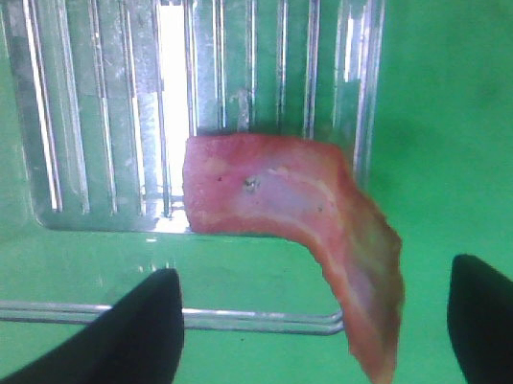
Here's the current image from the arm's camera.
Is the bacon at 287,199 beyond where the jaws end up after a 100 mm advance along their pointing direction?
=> Nope
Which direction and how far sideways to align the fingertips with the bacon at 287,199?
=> From here, 6 mm left.
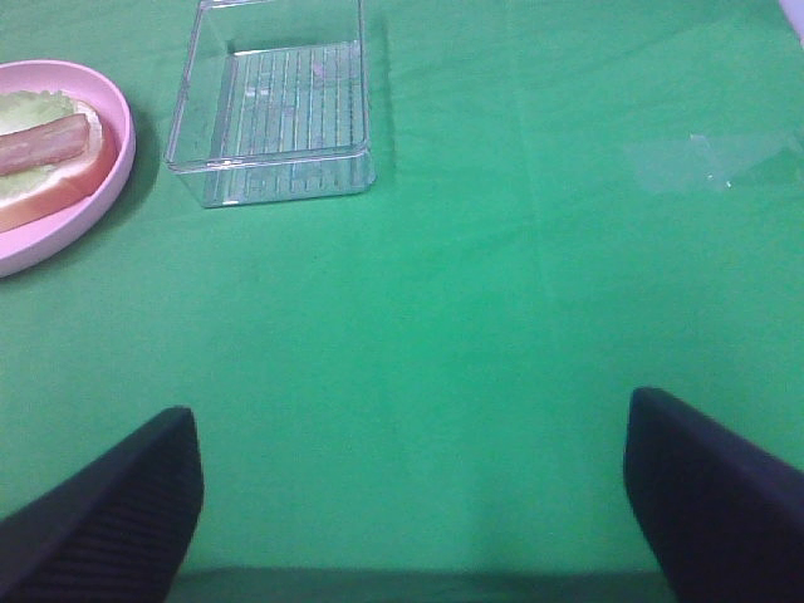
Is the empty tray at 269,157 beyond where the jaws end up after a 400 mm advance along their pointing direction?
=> Nope
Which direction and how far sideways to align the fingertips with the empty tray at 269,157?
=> From here, 79 mm left.
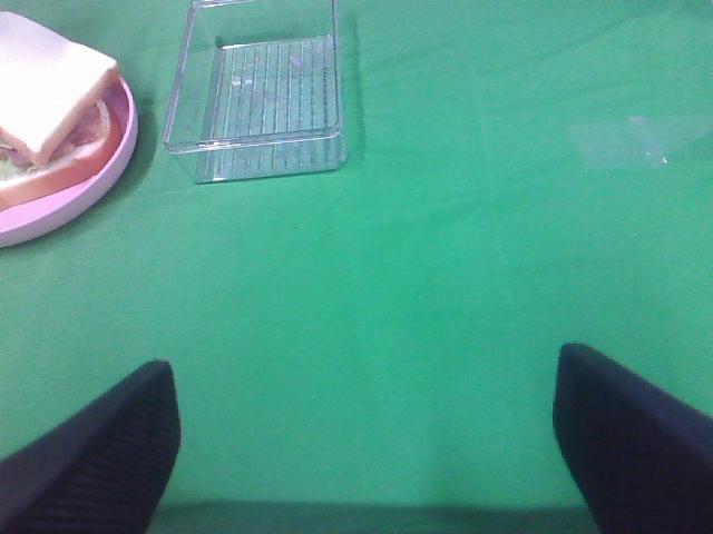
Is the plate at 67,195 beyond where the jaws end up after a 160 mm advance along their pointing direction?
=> Yep
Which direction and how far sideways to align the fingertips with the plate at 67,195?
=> From here, 223 mm left.
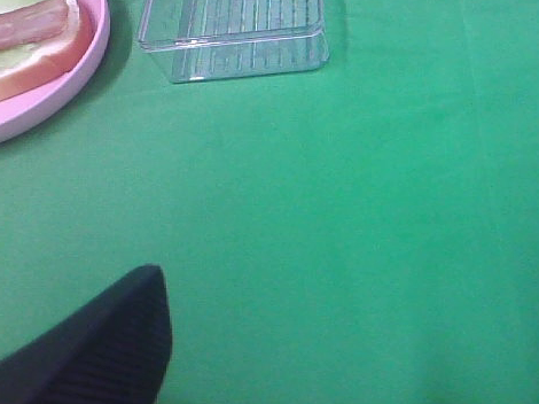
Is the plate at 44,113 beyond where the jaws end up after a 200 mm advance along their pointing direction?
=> Yep
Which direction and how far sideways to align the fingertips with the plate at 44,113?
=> From here, 215 mm left.
